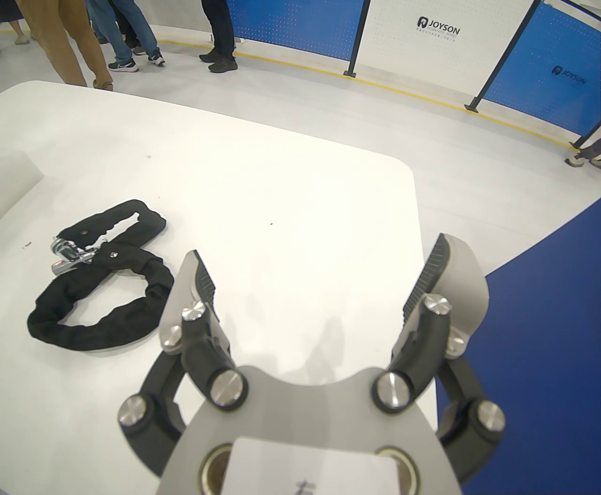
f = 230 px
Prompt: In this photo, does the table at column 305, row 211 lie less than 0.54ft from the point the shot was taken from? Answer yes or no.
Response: No.

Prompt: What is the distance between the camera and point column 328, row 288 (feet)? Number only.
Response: 0.9

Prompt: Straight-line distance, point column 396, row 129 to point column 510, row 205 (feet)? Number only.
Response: 3.4

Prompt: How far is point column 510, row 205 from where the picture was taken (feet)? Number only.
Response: 5.1

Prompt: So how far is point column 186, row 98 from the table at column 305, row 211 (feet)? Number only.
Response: 6.6

